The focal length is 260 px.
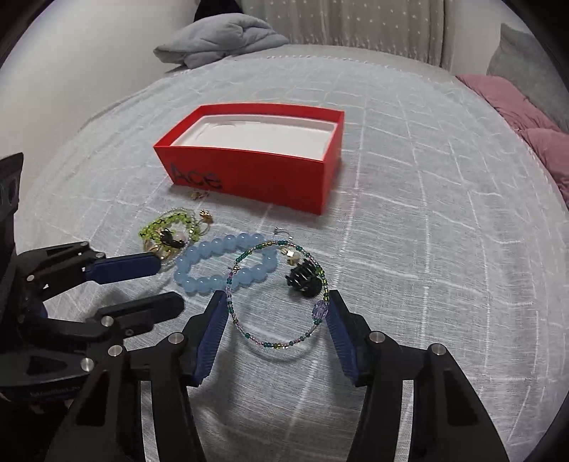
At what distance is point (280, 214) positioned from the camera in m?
0.20

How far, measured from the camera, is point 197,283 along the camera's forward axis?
0.18 m

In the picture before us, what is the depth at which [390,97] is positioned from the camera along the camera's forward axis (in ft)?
1.01

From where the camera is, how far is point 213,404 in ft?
0.40

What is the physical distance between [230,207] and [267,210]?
0.04 m

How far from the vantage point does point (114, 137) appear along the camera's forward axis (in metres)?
0.39

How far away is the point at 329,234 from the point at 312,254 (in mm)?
23

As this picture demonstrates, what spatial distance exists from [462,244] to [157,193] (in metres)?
0.33

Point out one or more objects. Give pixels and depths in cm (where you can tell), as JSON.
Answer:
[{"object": "black hair clip", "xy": [304, 279], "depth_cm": 15.4}, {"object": "light blue bead bracelet", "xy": [213, 270]}, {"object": "folded grey cloth", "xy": [221, 43]}, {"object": "thin multicolour bead bracelet", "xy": [277, 295]}, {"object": "small gold earring", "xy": [198, 194], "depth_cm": 23.0}]

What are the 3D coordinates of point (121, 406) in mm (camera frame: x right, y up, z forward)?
(-42, -43, 37)

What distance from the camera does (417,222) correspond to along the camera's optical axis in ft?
0.58

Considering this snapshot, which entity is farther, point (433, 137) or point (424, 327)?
point (433, 137)

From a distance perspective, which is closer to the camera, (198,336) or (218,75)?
(198,336)

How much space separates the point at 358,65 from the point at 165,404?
0.65 m

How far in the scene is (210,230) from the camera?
0.20 meters

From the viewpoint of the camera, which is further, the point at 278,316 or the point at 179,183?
the point at 179,183

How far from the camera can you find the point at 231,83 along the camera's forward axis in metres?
0.41

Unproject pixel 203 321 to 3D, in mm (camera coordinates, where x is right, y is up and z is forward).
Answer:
(-28, -29, 77)
